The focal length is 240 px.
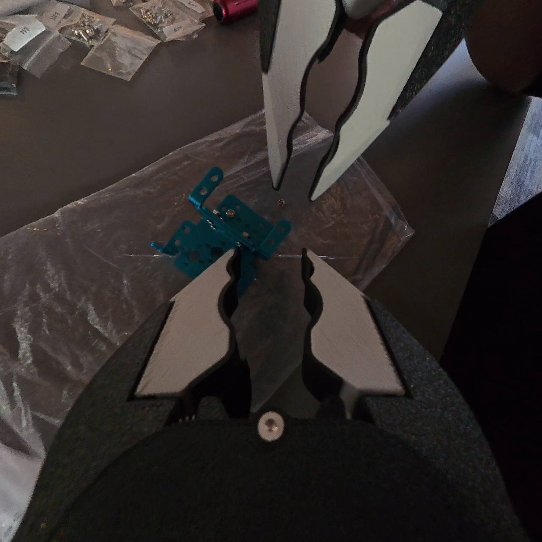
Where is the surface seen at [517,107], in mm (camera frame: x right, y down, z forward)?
(314, -207, 299)

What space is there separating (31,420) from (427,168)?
0.342 meters

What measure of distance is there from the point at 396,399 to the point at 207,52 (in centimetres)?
30.2

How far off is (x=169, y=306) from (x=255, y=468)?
0.062 metres

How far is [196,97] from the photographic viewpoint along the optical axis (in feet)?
0.671

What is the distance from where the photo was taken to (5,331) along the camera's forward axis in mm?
128

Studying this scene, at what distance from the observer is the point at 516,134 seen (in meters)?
0.280

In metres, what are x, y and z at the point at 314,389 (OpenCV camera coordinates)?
(0.014, 0.038, 0.076)

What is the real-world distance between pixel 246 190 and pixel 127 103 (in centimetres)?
11.6

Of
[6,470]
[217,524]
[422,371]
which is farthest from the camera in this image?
[6,470]

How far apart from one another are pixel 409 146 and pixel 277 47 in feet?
0.601

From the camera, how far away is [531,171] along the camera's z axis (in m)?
1.528

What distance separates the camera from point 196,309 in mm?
89

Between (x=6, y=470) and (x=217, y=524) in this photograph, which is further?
(x=6, y=470)

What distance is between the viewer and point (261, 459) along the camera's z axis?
0.152ft

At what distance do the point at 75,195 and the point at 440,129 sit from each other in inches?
13.51

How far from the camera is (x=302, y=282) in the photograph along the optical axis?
6.66 inches

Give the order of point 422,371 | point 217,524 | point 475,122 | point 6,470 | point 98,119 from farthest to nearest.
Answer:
1. point 475,122
2. point 98,119
3. point 6,470
4. point 422,371
5. point 217,524

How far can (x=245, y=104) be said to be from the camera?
21.2 centimetres

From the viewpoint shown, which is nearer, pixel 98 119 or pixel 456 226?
pixel 98 119

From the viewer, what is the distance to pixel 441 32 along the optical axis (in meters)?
0.104

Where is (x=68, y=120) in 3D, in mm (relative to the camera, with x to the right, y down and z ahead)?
(-146, -109, 175)

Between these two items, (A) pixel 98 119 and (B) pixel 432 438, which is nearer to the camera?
(B) pixel 432 438
